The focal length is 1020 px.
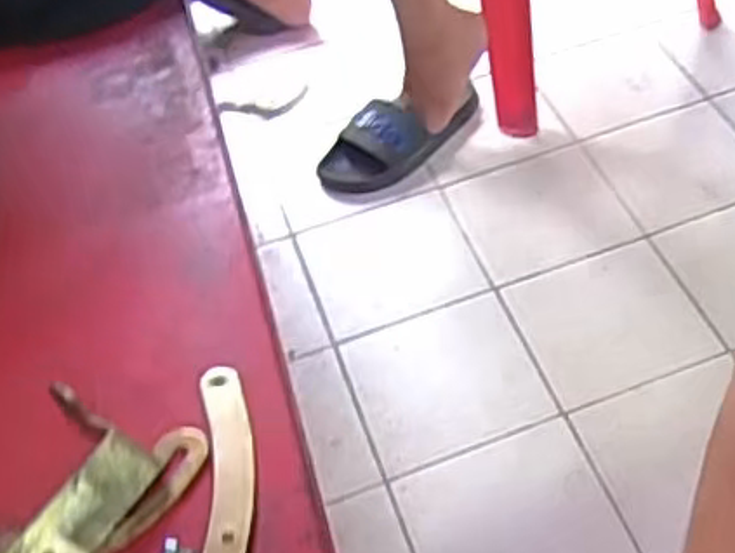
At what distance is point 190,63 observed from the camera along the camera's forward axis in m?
0.770

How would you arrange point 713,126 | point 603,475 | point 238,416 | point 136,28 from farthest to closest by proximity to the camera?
point 713,126 → point 603,475 → point 136,28 → point 238,416

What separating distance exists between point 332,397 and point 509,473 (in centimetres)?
22.6

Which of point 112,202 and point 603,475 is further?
point 603,475

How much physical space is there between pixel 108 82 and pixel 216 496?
38.8cm

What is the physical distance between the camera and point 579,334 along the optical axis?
114.5 centimetres

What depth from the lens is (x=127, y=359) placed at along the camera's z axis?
1.901 ft

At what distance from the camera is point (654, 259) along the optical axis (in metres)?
1.215

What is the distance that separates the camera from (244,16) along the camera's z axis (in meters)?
1.714

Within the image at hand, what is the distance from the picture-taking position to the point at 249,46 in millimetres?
1716

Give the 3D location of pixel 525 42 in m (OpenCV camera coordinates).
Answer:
(0.221, -0.325, 1.409)

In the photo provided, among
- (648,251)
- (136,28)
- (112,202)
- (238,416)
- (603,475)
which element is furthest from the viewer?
(648,251)

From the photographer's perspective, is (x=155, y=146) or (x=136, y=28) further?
(x=136, y=28)

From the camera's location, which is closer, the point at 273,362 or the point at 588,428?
the point at 273,362

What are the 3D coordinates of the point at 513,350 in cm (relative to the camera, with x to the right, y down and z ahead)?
(16.7, 8.4, 114.9)

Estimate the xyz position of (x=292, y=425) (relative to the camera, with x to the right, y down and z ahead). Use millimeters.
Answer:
(-37, 75, 524)

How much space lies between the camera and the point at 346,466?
1.086 metres

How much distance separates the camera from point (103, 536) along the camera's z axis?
1.604 ft

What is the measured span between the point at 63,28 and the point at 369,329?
49.8 cm

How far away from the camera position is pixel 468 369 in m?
1.149

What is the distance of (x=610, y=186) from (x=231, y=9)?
2.376 ft

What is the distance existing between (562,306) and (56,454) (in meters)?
0.749

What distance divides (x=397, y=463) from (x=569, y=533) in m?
0.199
